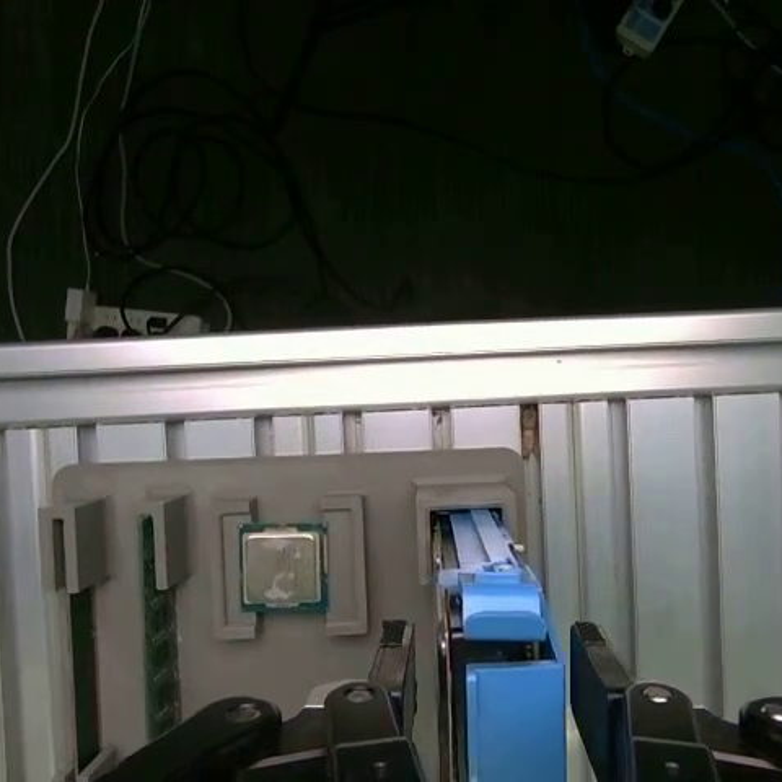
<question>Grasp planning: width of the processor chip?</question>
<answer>Looks like 3.5 centimeters.</answer>
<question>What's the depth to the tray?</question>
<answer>It's roughly 27.9 centimeters from the lens.</answer>
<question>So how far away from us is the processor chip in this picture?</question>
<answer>Estimated at 26.9 centimeters.</answer>
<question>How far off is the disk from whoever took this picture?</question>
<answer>13.2 centimeters from the camera.</answer>
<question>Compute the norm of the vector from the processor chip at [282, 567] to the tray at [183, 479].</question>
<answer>About 5.9 centimeters apart.</answer>
